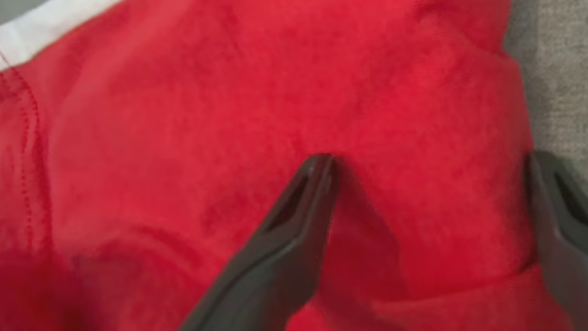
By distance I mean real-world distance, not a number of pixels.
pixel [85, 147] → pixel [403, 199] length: 0.093 m.
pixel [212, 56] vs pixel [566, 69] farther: Pixel [212, 56].
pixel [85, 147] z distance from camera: 0.148 m.
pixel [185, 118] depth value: 0.127 m.
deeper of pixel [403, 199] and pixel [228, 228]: Pixel [228, 228].
